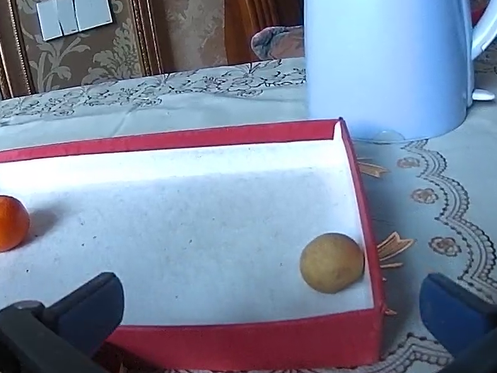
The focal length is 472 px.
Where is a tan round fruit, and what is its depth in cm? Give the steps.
Pixel: (331, 261)
Opposite edges: (304, 280), (359, 245)
Span in the image = √((359 - 304)² + (280 - 245)²) = 65 px
Physical span ≈ 3.1 cm
Depth = focal length × physical span / span in the image = 472 × 3.1 / 65 = 22.5 cm
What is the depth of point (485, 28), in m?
0.37
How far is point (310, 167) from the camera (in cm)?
33.3
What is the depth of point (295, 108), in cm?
46.9
